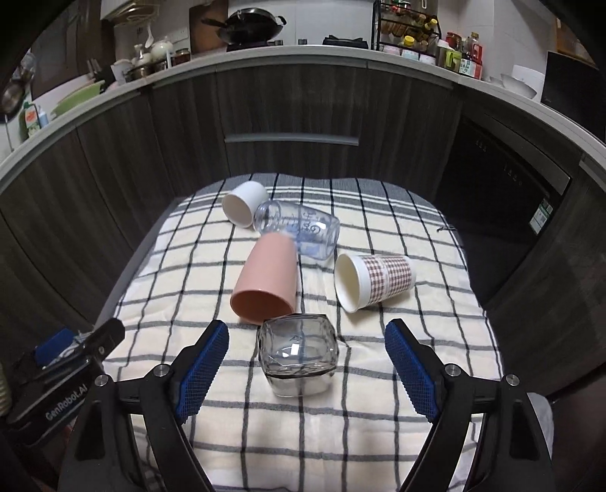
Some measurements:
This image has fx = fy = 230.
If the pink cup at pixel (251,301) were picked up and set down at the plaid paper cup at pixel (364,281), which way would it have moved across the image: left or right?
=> right
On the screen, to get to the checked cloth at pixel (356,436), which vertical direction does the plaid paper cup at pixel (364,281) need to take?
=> down
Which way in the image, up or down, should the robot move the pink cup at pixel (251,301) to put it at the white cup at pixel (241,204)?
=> up
